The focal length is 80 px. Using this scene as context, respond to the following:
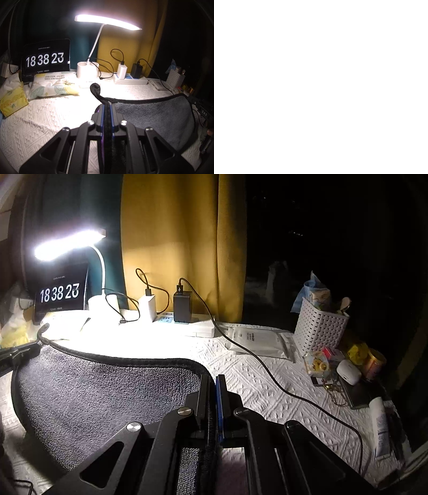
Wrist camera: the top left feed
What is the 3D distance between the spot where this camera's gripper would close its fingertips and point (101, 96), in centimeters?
2.2

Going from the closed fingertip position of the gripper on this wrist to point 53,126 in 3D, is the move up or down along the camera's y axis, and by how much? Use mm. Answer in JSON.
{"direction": "down", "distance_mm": 64}

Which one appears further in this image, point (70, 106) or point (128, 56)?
point (128, 56)

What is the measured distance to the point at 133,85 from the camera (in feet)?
1.24

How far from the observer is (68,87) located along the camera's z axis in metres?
0.24

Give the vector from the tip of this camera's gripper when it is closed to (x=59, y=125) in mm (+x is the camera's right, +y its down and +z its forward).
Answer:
(-115, 62, 30)

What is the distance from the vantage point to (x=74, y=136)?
2.49 inches

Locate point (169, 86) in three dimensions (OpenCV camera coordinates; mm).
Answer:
(425, 4, 430)

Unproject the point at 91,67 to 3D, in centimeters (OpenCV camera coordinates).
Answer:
(-6.1, -7.5, 32.0)

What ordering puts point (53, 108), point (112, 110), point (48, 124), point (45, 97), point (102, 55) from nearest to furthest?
point (112, 110) → point (48, 124) → point (53, 108) → point (45, 97) → point (102, 55)

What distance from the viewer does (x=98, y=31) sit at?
30.9 cm

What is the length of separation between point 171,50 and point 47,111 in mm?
700

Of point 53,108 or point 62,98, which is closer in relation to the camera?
point 53,108

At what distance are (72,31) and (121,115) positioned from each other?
0.38m

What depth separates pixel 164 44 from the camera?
0.36 m

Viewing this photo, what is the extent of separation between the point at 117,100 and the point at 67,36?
354 mm

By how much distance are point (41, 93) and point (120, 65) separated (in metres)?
0.32

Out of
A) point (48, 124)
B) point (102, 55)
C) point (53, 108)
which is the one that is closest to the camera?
point (48, 124)

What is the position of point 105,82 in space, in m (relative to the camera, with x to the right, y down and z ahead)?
(-0.003, -0.016, 0.360)

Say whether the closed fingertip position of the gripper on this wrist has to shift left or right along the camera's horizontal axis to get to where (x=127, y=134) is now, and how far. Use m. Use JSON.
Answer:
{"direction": "right", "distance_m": 0.019}

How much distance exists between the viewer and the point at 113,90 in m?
0.32

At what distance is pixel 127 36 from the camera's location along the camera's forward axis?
1.026ft

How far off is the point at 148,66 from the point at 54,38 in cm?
52.5

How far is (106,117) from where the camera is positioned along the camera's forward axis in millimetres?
107

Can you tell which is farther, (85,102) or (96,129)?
(85,102)

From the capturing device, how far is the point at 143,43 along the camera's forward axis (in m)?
0.33

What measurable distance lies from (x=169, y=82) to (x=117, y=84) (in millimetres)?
389
